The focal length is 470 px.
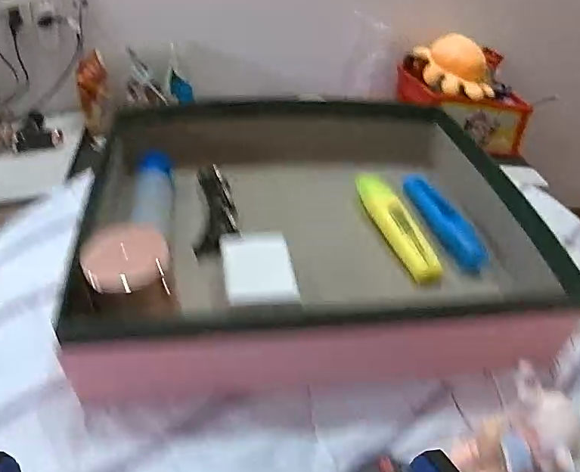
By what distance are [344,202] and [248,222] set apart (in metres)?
0.08

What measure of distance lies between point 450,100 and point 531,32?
49.6 centimetres

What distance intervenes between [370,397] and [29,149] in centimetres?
101.4

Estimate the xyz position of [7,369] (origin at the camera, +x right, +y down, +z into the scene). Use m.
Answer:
(-0.153, 0.069, 0.212)

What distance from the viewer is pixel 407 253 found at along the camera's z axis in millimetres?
297

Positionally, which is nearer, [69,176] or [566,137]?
[69,176]

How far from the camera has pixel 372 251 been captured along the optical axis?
0.31m

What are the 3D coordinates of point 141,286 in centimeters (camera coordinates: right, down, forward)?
(-6.7, 2.2, 20.3)

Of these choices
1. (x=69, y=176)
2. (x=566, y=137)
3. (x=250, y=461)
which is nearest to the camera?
(x=250, y=461)

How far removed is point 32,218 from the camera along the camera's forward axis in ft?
1.06

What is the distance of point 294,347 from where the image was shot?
201mm

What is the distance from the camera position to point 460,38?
1.04 meters

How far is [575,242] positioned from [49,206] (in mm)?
441

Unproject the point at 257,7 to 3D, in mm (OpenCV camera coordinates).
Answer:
(-58, -572, 1060)

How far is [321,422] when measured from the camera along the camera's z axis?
0.696 ft

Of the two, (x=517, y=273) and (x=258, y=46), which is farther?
(x=258, y=46)

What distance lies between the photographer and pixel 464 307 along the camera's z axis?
207 mm

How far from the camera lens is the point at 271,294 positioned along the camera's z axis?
0.794 ft

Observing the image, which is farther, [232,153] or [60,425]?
[232,153]

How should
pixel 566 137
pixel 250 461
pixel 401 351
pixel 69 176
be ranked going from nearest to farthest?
pixel 250 461 < pixel 401 351 < pixel 69 176 < pixel 566 137

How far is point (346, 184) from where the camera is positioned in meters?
0.38

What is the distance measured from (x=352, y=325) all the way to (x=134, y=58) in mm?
1071

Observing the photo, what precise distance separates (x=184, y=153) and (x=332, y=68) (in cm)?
92.4
